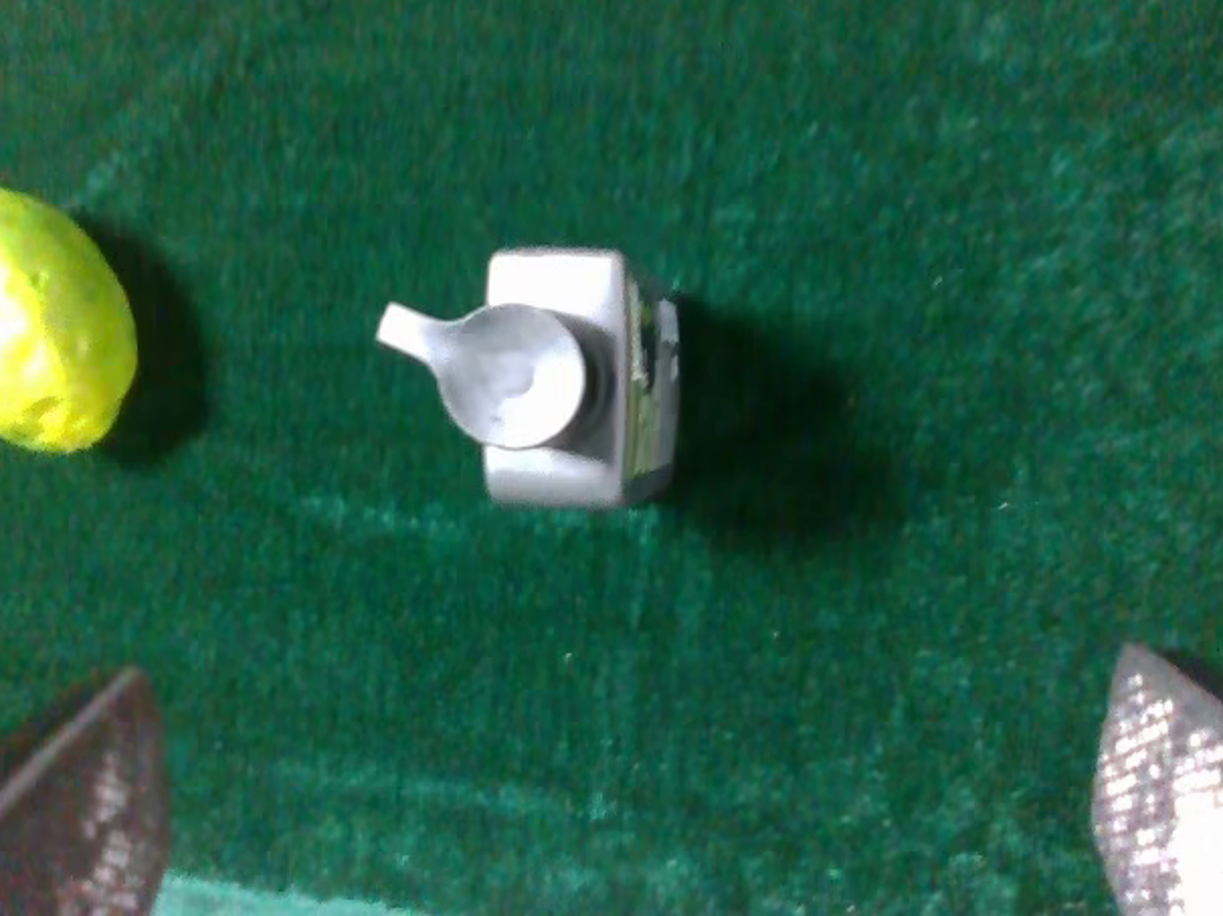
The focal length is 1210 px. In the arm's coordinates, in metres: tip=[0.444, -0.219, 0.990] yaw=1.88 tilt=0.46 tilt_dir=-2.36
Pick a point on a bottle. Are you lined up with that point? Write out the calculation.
Bottle: pixel (562, 375)
Spot straight below the gripper: (783, 546)
Gap right in the image ≈ -0.038 m
Gap up in the image ≈ 0.046 m
Image right, in the arm's axes = (cos(yaw), sin(yaw)) = (cos(1.88), sin(1.88)) = (-0.304, 0.953)
Image up, in the arm's axes = (-sin(yaw), cos(yaw)) = (-0.953, -0.304)
Move = gap right · image right + gap up · image up = -0.038 · (-0.304, 0.953) + 0.046 · (-0.953, -0.304) = (-0.032, -0.050) m
New position = tip + move = (0.444, -0.219) + (-0.032, -0.050) = (0.412, -0.269) m
Length of the move = √((-0.032)² + (-0.050)²) = 0.059 m
Lined up (within 0.02 m)? 0.059 ≥ 0.02, so no
